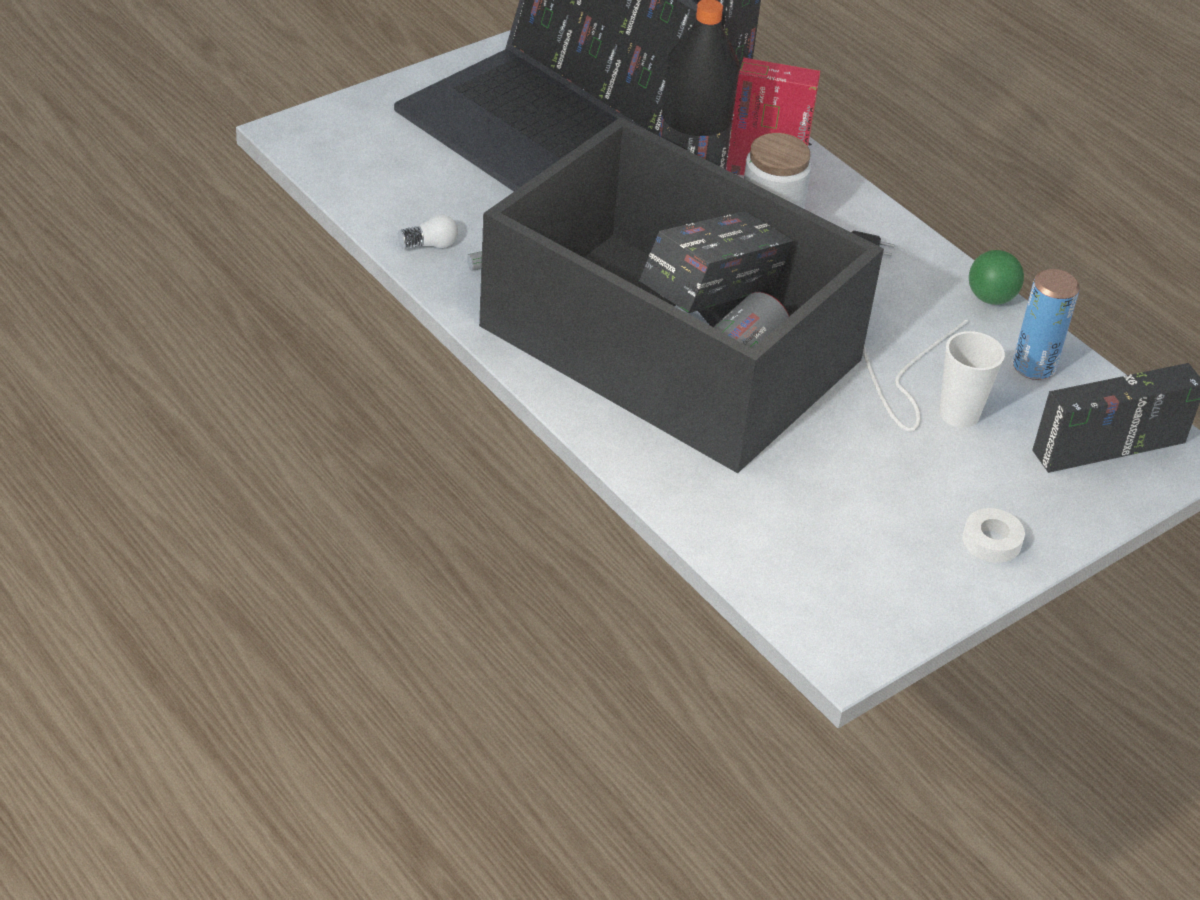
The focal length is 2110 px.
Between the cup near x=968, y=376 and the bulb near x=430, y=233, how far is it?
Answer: Around 0.69 m, point to point.
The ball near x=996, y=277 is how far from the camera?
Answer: Depth: 2.58 m.
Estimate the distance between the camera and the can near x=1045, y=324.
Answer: Close to 2.47 m.
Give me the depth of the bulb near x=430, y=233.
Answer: That's 2.61 m.
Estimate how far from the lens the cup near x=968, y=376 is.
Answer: 2.39 m from the camera.
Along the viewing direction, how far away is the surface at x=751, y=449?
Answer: The camera is 2.38 m from the surface at x=751, y=449.
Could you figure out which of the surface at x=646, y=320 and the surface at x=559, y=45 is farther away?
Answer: That's the surface at x=559, y=45.
